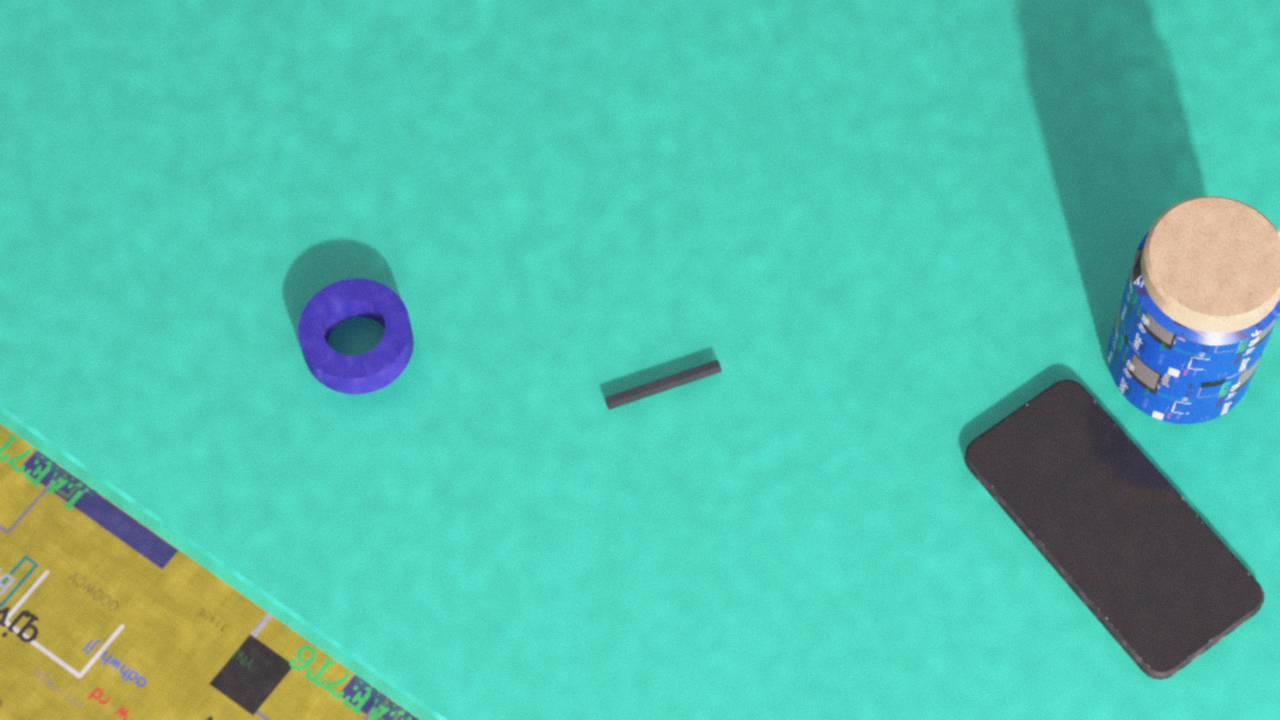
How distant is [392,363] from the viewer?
1.36 meters

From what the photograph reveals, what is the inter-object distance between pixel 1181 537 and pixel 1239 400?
0.08m

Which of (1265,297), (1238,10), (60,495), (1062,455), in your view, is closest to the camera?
(1265,297)

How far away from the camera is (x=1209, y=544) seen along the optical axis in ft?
4.34

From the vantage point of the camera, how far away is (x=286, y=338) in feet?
4.57

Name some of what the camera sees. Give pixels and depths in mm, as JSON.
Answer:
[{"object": "jar", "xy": [1197, 310], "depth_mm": 1258}, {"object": "phone", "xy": [1114, 529], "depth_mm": 1326}]

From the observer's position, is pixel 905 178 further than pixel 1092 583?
Yes

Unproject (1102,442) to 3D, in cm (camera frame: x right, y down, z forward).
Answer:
(23.3, 4.1, 134.7)

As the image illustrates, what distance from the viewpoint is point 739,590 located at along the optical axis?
132.5 cm

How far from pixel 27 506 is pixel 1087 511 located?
118.2 centimetres

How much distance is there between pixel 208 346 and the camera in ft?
4.56

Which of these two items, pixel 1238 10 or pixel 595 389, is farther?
pixel 1238 10

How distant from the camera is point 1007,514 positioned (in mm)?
1338

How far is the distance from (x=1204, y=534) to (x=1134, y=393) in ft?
0.26

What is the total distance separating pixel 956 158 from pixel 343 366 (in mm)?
345

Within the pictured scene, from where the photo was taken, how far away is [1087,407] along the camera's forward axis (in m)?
1.36

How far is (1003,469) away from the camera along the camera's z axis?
1.34 metres

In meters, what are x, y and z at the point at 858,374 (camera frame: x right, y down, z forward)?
(0.112, 0.007, 1.376)
